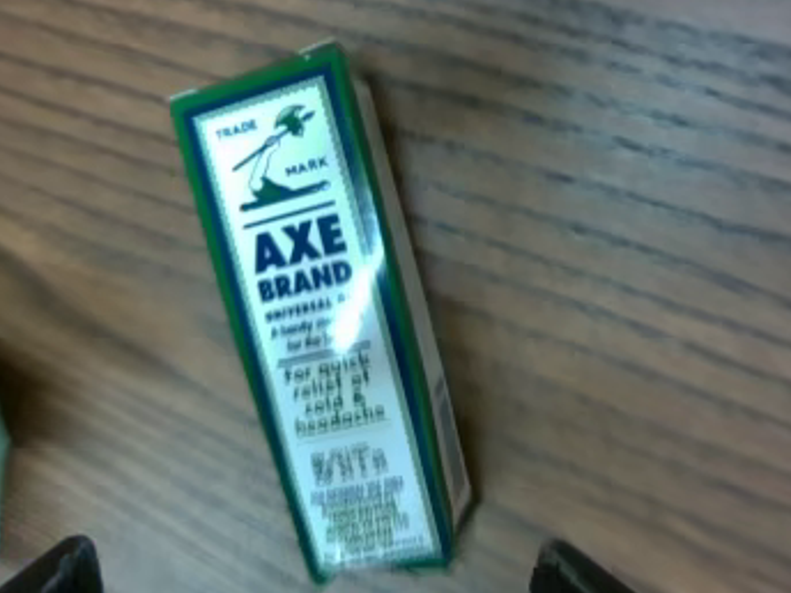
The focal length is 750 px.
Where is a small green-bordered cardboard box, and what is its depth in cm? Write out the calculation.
Location: (279, 127)
Edges: (261, 71), (398, 567)
Size in the image = sqrt((398 - 261)^2 + (567 - 71)^2) = 515 px
Physical size: about 8.7 cm
Depth = focal length * physical size / size in the image = 750 * 8.7 / 515 = 12.7 cm
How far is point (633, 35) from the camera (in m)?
0.13
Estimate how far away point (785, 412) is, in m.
0.14
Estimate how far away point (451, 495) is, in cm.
13.0
